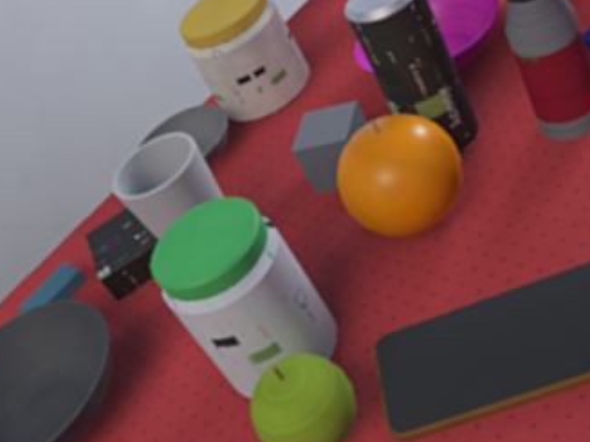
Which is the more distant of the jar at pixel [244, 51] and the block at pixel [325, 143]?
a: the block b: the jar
b
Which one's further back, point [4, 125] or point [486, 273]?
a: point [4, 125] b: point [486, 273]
a
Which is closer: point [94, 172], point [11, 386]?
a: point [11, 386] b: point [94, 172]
a
